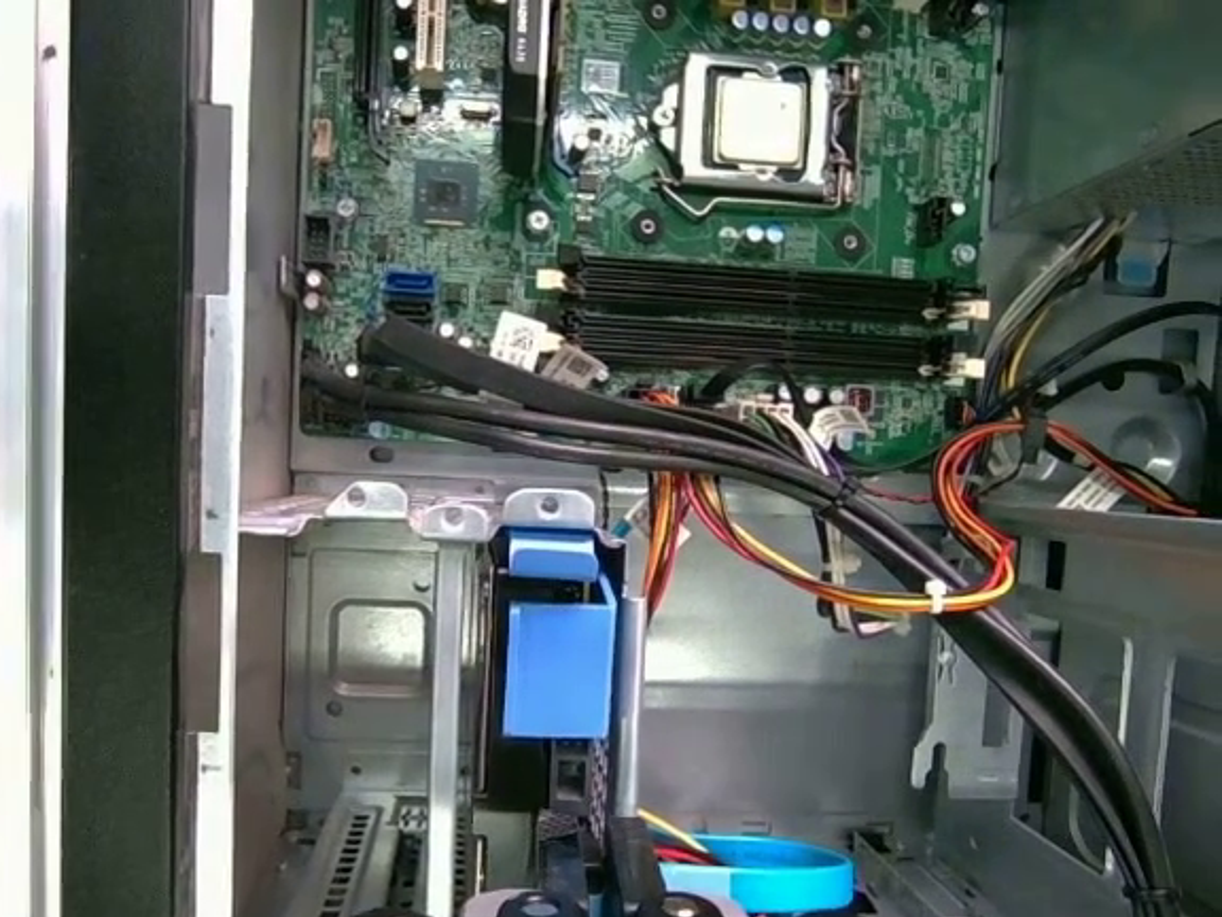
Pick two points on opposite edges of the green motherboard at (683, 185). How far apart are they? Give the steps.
Physical size ≈ 24.8 cm
Opposite edges: (304, 185), (983, 185)
Apparent size = 983 − 304 = 679 px
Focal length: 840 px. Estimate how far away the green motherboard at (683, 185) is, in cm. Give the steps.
Depth = focal length × physical size / apparent size = 840 × 24.8 / 679 = 30.7 cm
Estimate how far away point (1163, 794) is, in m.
0.22
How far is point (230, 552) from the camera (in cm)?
14.7
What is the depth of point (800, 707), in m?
0.33
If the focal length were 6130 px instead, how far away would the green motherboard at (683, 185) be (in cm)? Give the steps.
Depth = focal length × physical size / apparent size = 6130 × 24.8 / 679 = 223.9 cm
